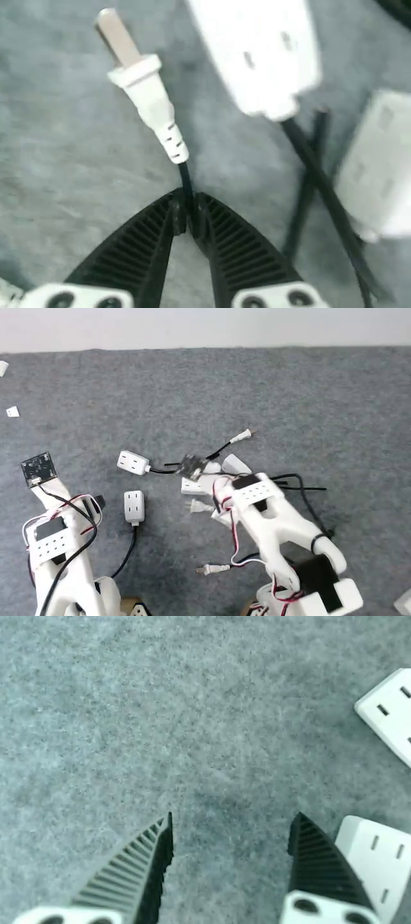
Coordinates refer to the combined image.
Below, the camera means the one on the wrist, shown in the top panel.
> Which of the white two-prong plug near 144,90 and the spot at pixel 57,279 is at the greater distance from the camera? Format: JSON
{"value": "spot at pixel 57,279"}
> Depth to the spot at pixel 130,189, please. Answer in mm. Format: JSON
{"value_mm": 121}
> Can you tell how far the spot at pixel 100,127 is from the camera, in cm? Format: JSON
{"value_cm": 11.2}
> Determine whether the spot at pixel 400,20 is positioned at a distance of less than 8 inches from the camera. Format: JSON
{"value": true}
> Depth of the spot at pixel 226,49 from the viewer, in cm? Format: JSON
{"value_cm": 8.8}
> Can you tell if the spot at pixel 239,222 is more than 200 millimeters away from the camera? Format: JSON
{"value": false}
